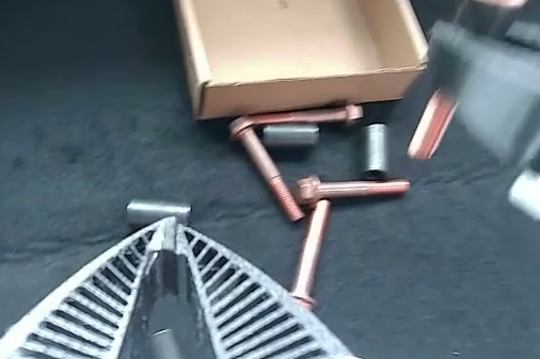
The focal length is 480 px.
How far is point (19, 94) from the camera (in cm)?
27.6
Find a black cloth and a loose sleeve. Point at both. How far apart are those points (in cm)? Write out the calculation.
Black cloth: pixel (14, 112), depth ≈ 27.2 cm
Loose sleeve: pixel (158, 209), depth ≈ 26.3 cm
Gap across the image ≈ 9.7 cm
Depth gap = 27.2 - 26.3 = 0.9 cm
Distance = √(gap across the image² + depth gap²) = √(9.7² + 0.9²) = 9.7 cm
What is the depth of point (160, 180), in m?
0.29
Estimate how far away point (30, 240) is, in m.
0.27
